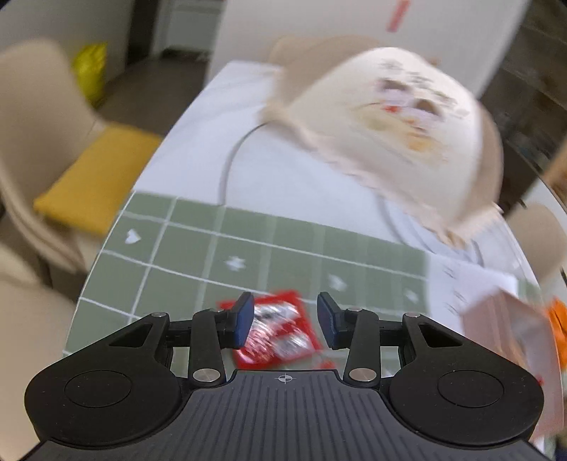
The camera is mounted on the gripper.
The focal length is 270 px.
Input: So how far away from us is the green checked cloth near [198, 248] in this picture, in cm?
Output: 23.2
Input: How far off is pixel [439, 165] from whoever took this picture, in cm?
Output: 38.2
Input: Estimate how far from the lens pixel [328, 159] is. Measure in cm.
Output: 41.4
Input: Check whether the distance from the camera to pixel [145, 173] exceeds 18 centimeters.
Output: Yes
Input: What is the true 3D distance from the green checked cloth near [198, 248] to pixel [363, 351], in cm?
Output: 19.1
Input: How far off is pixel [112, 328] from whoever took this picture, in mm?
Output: 159
